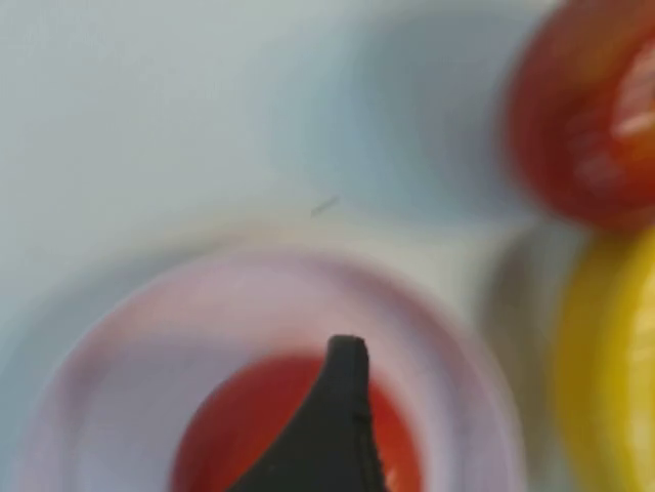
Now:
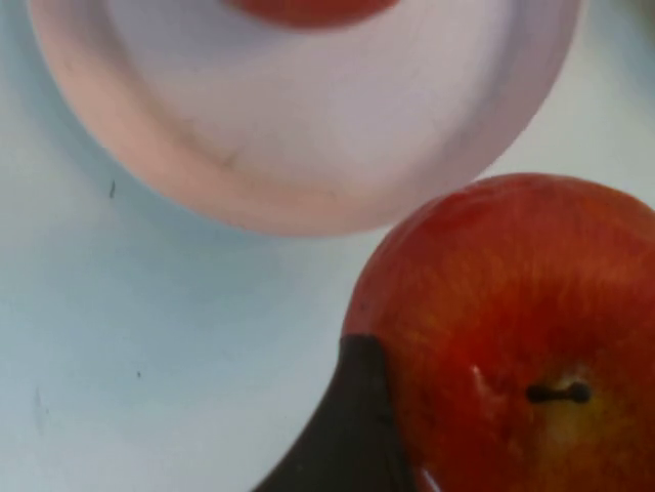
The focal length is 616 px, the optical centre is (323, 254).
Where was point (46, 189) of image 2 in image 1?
out of view
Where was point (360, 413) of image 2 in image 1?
on the gripper
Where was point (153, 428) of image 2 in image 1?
out of view
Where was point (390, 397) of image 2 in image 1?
on the gripper
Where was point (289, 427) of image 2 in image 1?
out of view
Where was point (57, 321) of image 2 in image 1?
out of view
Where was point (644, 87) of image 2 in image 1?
out of view
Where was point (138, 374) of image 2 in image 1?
out of view
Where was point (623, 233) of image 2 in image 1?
out of view
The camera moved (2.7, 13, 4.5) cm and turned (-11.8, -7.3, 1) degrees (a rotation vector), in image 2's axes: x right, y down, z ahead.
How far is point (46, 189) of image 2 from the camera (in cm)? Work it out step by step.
Same point in image 1: out of view, so can't triangulate
Depth ≈ 24.8 cm
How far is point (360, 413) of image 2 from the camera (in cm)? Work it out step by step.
Same point in image 1: it moves with the camera, so can't triangulate
Depth ≈ 8.3 cm
